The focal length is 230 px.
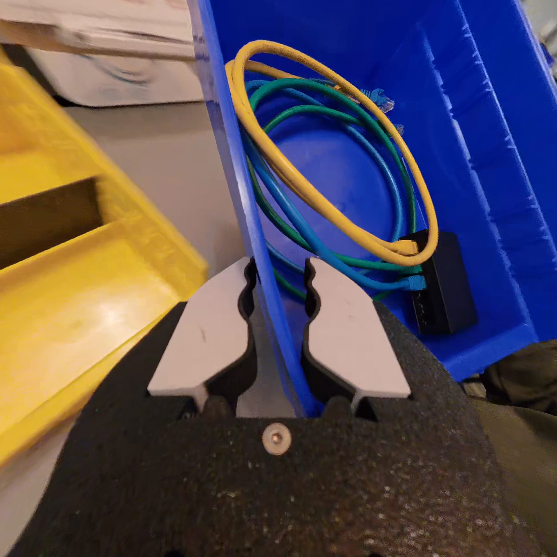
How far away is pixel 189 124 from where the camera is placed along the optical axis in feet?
1.314

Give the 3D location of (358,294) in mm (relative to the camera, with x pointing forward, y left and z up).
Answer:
(97, -33, -6)

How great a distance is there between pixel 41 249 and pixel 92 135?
0.611ft

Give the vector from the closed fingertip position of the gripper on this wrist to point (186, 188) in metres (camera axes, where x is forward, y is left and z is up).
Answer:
(0.208, 0.137, 0.125)

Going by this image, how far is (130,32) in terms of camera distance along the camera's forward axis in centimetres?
26.9

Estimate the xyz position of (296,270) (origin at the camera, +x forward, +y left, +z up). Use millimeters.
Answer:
(176, -13, 6)

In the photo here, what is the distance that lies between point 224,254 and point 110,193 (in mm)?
147

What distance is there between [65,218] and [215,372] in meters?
0.268

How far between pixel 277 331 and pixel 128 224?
228 mm

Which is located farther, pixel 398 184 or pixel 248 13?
pixel 398 184

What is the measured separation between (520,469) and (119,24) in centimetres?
71.2

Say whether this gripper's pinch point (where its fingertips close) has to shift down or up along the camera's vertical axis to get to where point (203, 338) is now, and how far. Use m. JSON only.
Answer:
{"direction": "down", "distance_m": 0.030}

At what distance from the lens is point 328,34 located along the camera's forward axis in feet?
0.616

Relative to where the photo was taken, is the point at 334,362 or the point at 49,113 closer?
the point at 334,362

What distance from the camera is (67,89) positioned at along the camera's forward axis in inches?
12.81

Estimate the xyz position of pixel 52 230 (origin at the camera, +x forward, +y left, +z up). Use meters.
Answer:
(0.230, 0.222, 0.047)

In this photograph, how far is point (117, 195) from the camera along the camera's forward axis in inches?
8.63

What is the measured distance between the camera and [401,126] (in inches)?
8.78

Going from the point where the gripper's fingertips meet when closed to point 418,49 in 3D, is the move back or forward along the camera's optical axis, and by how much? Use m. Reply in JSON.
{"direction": "forward", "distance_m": 0.059}

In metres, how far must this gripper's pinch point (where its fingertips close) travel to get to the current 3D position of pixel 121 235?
0.233

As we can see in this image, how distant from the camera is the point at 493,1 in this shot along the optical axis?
16.2 cm

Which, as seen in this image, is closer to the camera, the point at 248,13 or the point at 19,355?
the point at 248,13

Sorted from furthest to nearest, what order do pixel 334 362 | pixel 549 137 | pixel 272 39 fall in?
pixel 272 39, pixel 549 137, pixel 334 362

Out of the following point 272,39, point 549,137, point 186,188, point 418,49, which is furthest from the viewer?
point 186,188

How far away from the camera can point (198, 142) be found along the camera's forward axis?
1.293 ft

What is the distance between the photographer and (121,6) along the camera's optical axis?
255 millimetres

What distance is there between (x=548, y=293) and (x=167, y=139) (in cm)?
47.8
